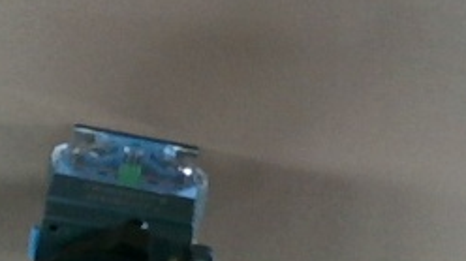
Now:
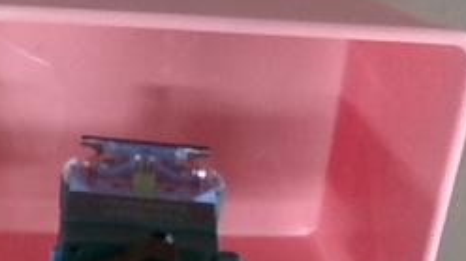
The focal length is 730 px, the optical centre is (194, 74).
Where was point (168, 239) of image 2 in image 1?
moved
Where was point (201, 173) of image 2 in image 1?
moved
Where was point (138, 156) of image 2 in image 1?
moved
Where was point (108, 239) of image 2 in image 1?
moved
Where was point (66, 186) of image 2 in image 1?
moved
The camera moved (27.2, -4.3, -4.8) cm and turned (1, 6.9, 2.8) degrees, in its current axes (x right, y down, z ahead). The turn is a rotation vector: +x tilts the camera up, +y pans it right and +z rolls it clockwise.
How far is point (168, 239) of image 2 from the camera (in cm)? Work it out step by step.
Same point in image 1: it moved, so can't triangulate
Depth ≈ 15.8 cm
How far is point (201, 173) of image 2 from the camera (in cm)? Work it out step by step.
Same point in image 1: it moved, so can't triangulate
Depth ≈ 17.8 cm
